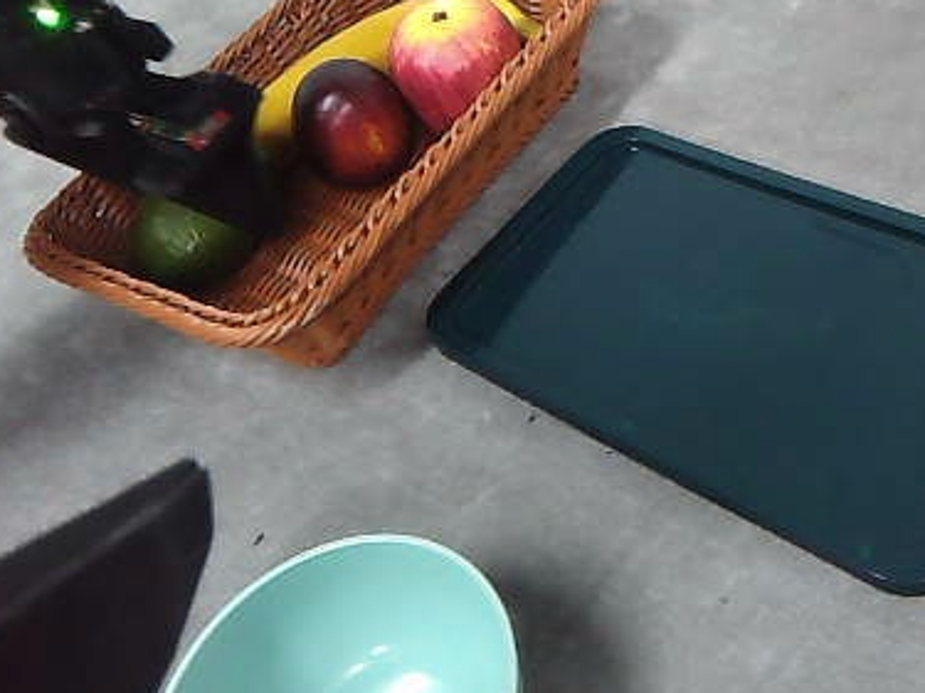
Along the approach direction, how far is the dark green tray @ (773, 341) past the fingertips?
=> 32.4 cm.
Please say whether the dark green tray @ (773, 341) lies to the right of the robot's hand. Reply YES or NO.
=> YES.
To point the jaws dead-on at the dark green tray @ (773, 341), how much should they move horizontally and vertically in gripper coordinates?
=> 6.6 cm right, then 14.8 cm down.
